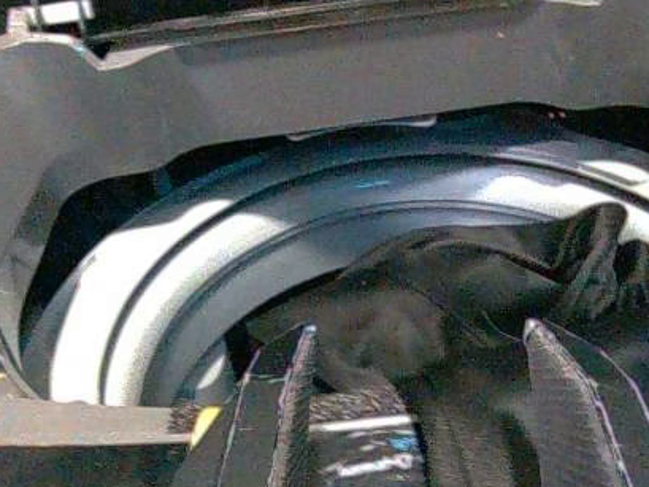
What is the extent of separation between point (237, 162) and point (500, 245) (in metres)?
0.19

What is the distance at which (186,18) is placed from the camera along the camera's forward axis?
36.2cm

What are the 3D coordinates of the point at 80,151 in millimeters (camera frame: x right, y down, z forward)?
(-136, -51, 360)

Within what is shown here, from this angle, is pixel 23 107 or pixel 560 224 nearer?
pixel 23 107

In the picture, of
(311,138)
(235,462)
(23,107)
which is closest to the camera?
(235,462)

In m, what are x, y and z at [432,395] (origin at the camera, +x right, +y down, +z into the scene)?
(0.022, 0.032, 0.131)

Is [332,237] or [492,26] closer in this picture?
[492,26]

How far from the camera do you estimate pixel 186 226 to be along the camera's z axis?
0.43 m

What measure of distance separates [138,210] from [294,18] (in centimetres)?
16.1

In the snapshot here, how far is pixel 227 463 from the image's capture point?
7.5 centimetres

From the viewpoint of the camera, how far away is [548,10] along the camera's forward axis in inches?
14.55

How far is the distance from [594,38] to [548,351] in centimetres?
33.4

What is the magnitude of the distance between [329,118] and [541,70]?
0.437ft

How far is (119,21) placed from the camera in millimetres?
358

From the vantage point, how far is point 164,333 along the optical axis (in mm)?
412

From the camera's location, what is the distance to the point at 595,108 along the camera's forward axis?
430 mm

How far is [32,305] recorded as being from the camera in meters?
0.33
